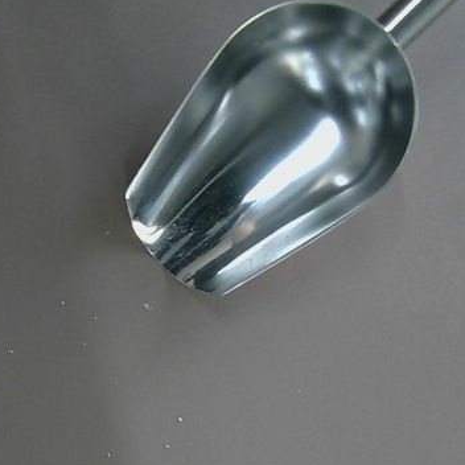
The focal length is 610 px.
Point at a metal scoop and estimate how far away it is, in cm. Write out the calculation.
Location: (280, 142)
Opposite edges: (210, 62), (383, 184)
Size in pixels = √((383 − 210)² + (184 − 62)²) = 212 px
Physical size ≈ 9.6 cm
Distance from the camera = focal length × physical size ÷ size in pixels = 610 × 9.6 ÷ 212 = 27.6 cm
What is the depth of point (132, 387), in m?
0.32
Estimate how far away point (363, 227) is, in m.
0.32
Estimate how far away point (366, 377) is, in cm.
32.2
